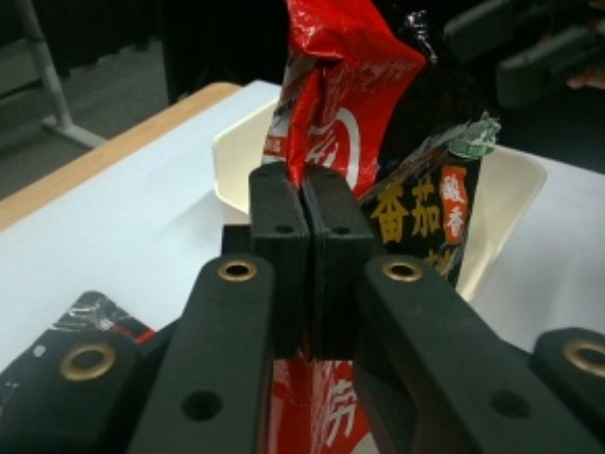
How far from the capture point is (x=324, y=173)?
0.119 meters

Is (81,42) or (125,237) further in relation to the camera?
(81,42)

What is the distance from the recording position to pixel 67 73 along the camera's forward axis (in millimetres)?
2210

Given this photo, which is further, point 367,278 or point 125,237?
point 125,237

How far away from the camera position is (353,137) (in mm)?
130

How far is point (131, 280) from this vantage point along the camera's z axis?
37.0 centimetres

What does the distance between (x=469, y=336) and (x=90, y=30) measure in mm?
2631

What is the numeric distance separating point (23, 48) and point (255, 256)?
76.02 inches

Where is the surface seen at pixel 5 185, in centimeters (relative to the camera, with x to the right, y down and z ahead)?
(-109.7, -15.3, 156.5)

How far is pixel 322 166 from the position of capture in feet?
0.411

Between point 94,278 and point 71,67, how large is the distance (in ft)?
7.474

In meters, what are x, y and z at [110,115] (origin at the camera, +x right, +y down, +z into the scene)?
(-0.859, -0.501, 1.942)

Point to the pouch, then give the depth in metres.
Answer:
(344, 75), 0.115 metres

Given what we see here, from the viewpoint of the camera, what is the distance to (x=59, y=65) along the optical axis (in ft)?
7.077

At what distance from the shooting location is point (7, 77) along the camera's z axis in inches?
61.81

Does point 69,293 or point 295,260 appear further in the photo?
point 69,293

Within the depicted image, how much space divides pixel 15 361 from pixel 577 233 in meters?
0.479

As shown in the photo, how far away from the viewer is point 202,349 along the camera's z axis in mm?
60
